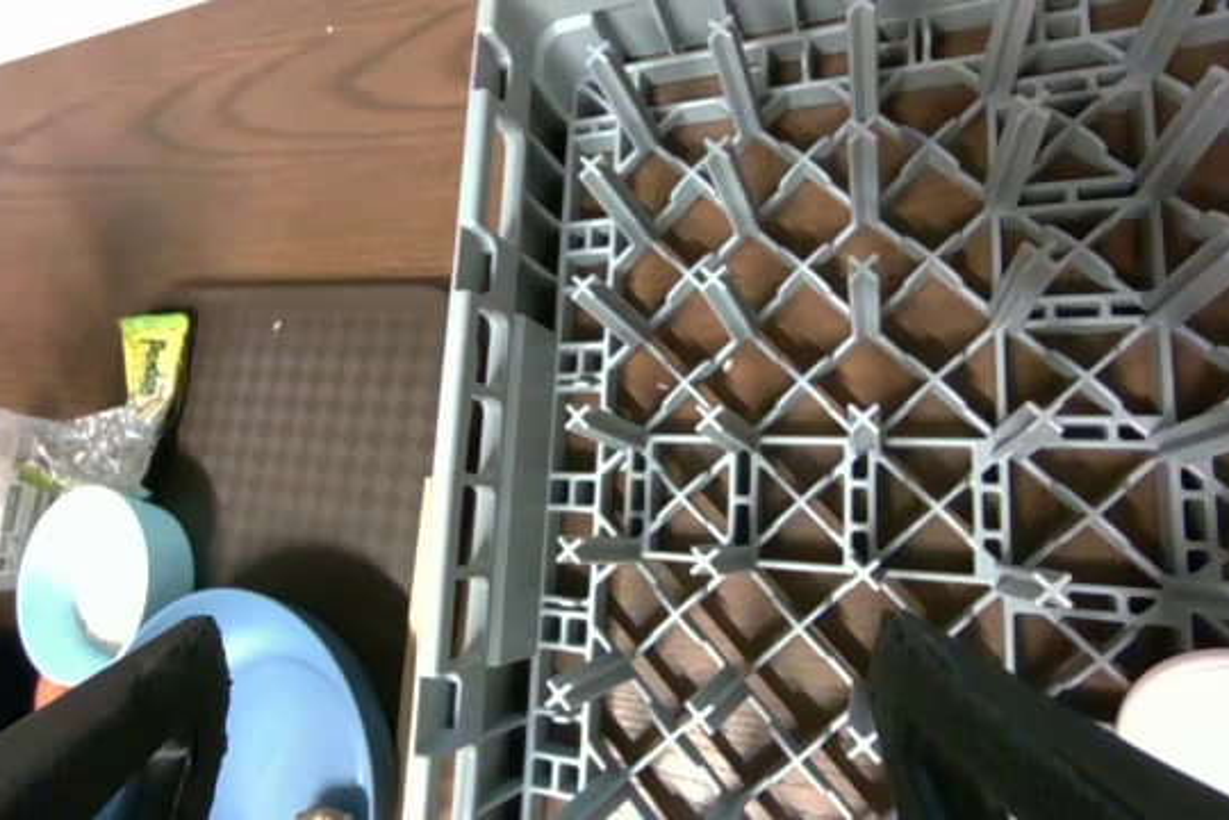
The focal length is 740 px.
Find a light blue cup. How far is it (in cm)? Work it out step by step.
Position in the image: (110, 547)
Edges: (21, 637), (162, 511)
Size in the image = sqrt((162 - 21)**2 + (637 - 511)**2) = 189 px
Physical size ~ 12.2 cm
Depth = focal length * physical size / size in the image = 740 * 12.2 / 189 = 47.8 cm
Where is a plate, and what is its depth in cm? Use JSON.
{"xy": [306, 759], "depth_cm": 41.3}
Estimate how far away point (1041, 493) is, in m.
0.295
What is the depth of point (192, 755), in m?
0.079
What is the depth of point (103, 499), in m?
0.461
